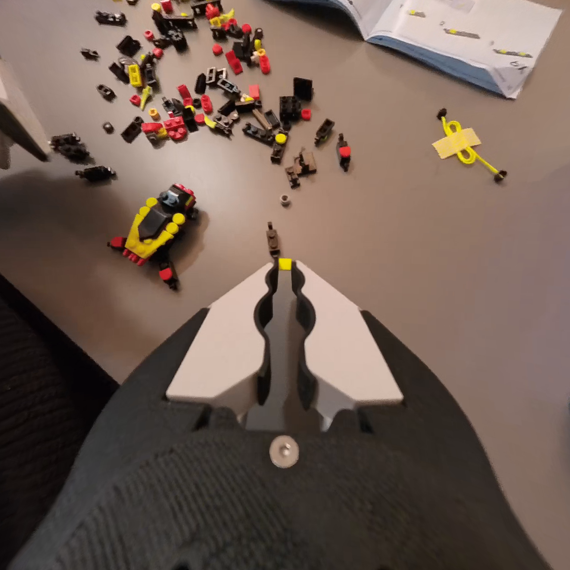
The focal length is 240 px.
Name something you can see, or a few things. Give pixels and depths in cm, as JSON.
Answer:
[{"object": "small square yellow plastic tile", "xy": [285, 264], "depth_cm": 14.7}]

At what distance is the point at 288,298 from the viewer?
0.175m

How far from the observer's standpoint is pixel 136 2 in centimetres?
23.7

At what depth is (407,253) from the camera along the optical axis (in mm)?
176

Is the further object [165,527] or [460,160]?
[460,160]

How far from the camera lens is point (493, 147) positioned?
18.8 centimetres

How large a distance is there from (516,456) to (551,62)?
30.5 centimetres

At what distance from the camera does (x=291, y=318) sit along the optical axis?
172mm

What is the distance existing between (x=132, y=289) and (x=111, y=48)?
0.237 metres

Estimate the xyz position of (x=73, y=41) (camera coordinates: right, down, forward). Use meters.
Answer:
(-0.203, -0.234, 0.233)

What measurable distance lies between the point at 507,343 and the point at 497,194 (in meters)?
0.109

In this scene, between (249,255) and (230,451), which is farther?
(249,255)

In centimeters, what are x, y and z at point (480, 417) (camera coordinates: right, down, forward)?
(12.3, 8.3, 15.2)

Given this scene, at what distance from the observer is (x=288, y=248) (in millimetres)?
182

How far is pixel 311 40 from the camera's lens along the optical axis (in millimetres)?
218

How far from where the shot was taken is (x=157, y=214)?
168mm

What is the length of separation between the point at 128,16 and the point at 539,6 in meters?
0.376

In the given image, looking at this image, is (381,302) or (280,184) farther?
(280,184)
